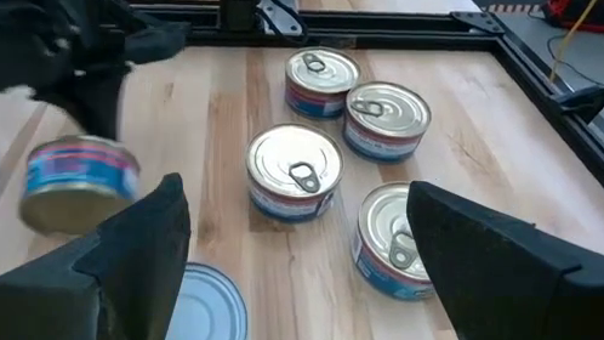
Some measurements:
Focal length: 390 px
fingertip-to-tipped tin seen at x=80, y=186 lateral offset: Left 13 centimeters.
the tipped tin seen at x=80, y=186 ahead of fingertips along the approach axis: 13 centimeters.
